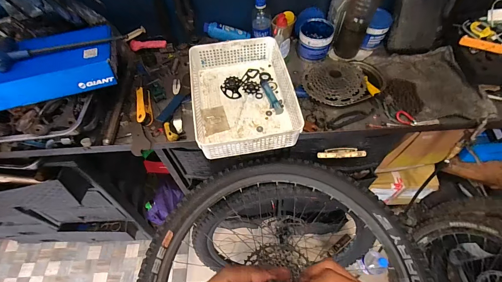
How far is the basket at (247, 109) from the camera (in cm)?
69.4
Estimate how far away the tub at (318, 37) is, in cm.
83.0
